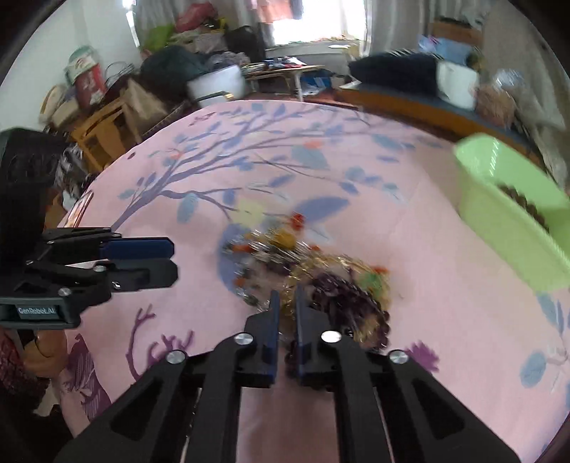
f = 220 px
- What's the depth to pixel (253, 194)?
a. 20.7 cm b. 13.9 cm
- a. 20.7 cm
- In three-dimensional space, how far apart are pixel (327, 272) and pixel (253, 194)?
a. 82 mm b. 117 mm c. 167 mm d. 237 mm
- b. 117 mm
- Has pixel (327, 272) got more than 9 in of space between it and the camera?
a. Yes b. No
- b. No
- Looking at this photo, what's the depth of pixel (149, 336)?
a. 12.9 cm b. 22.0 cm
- a. 12.9 cm
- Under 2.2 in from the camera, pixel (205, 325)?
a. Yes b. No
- b. No
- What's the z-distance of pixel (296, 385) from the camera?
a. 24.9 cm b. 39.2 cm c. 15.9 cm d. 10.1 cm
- d. 10.1 cm
